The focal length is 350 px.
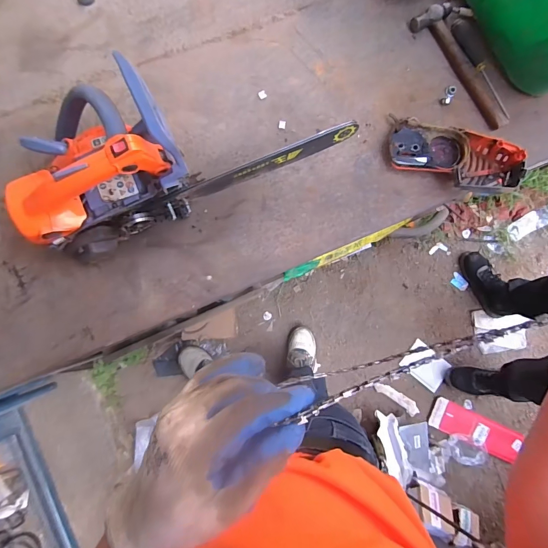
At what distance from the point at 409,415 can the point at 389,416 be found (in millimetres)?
132

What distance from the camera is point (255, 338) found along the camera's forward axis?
1.41 metres

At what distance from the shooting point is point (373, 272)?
4.617ft

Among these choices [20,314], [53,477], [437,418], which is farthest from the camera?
[437,418]

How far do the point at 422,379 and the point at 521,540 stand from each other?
1.14 metres

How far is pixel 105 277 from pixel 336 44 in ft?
1.83

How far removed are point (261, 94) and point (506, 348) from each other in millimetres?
1385

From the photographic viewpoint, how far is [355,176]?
584 mm

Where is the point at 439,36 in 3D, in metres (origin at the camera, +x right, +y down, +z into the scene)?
(0.292, -0.419, 0.585)

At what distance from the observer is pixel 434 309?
56.51 inches

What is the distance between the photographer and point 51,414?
1.22m

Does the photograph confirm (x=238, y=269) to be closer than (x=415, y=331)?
Yes

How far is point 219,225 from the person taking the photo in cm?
57.6

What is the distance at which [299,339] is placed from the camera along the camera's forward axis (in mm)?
1370

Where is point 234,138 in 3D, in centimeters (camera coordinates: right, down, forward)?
(-6.6, -22.8, 58.2)

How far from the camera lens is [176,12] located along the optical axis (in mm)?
592

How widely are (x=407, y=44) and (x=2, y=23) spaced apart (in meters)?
0.69

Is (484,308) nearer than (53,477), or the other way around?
(53,477)

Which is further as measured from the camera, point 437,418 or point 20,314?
point 437,418

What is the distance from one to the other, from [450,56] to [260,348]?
1.12m

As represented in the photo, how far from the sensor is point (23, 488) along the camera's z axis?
4.101 feet

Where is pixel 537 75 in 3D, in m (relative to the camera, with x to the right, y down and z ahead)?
(0.439, -0.330, 0.549)

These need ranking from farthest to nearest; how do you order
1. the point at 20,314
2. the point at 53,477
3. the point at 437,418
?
1. the point at 437,418
2. the point at 53,477
3. the point at 20,314
